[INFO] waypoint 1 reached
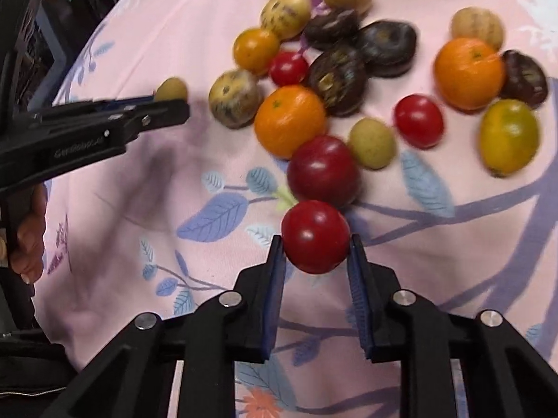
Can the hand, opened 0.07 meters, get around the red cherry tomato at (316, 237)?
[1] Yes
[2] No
1
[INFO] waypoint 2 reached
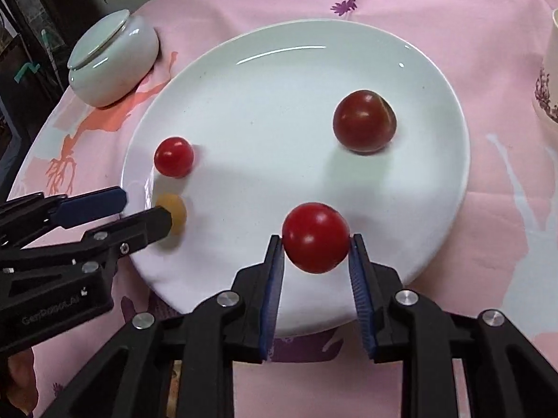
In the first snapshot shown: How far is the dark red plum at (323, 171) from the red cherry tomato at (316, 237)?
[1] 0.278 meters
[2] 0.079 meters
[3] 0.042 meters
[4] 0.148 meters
3
